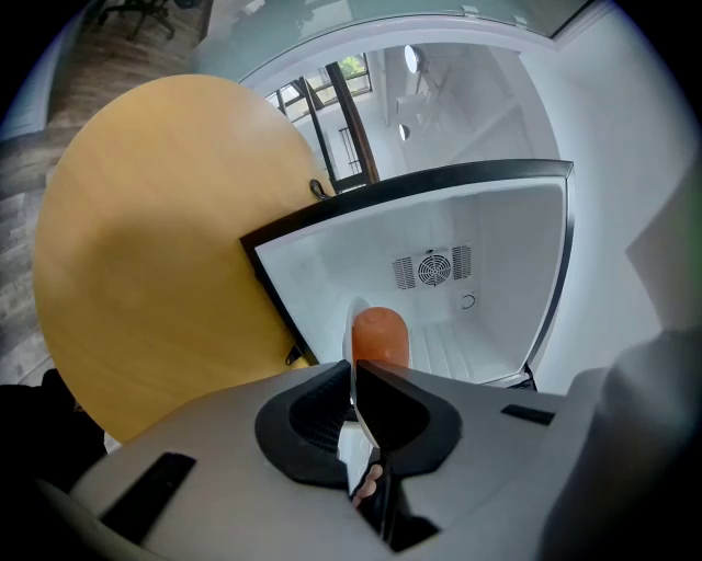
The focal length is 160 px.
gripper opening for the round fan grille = 8.0 centimetres
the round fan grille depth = 38.8 centimetres
